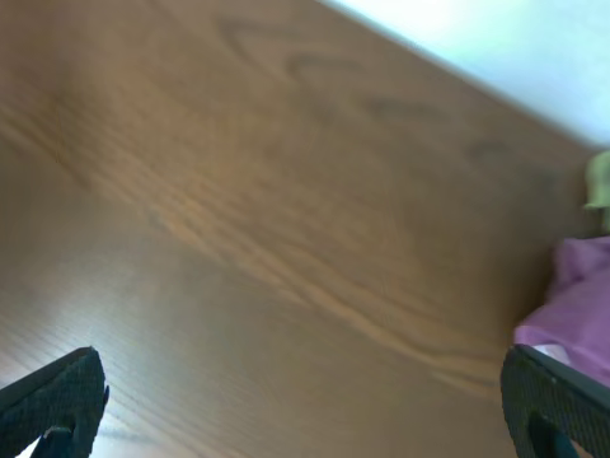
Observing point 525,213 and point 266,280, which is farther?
point 525,213

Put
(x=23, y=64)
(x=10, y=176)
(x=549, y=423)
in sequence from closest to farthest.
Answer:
(x=549, y=423), (x=10, y=176), (x=23, y=64)

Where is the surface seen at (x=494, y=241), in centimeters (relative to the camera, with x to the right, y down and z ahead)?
(22.0, 1.4, 48.1)

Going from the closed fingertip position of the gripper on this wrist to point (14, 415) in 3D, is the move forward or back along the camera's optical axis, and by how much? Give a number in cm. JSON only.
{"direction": "back", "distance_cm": 2.9}

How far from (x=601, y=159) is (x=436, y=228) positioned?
233 mm

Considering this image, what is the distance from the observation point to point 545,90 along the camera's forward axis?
49.1cm

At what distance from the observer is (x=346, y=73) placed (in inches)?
19.73

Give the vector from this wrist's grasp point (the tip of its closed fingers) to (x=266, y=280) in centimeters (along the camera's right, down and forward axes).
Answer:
(-3.9, 2.0, 33.9)

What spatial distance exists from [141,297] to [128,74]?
0.825 ft

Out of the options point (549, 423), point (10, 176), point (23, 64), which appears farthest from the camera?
point (23, 64)

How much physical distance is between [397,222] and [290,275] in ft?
0.45

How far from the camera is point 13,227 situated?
40.9 cm

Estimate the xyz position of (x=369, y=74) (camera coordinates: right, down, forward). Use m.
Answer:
(0.078, -0.189, 0.505)

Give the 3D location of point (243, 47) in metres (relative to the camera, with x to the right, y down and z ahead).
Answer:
(-0.074, -0.216, 0.489)

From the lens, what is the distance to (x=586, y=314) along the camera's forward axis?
1.348 feet

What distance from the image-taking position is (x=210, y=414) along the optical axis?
0.40 metres

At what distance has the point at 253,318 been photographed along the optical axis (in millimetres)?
424

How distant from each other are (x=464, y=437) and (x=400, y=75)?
16.37 inches

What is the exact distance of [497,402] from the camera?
44.1 centimetres

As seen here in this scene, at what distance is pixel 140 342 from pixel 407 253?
29.6 centimetres

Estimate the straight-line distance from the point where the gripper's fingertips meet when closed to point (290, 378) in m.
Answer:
0.34

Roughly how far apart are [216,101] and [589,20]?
387 mm

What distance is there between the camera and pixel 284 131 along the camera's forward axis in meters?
0.47

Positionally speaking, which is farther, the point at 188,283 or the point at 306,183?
the point at 306,183

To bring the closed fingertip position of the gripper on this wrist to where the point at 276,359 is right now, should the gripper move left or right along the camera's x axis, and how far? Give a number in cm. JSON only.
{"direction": "left", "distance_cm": 2.7}

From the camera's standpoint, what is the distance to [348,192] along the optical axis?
46.9cm

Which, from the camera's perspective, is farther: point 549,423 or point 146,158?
point 146,158
